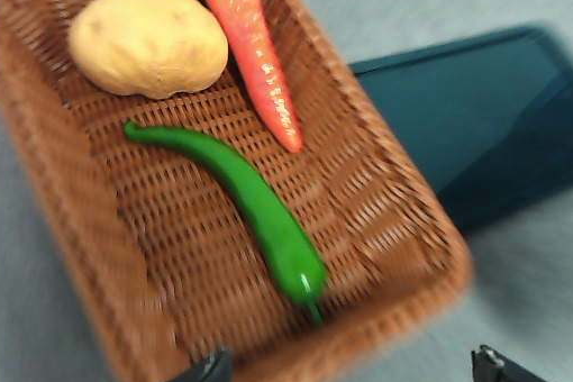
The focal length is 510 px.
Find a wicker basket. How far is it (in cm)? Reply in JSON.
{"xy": [87, 249], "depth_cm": 24.8}
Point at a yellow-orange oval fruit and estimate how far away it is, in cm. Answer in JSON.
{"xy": [151, 42], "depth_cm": 30.7}
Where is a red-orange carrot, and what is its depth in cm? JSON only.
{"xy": [262, 70], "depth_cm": 34.3}
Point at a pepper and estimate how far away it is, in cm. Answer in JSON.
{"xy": [257, 209], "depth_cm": 30.9}
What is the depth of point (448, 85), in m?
0.45
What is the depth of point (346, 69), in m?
0.34
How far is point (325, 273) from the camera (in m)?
0.30
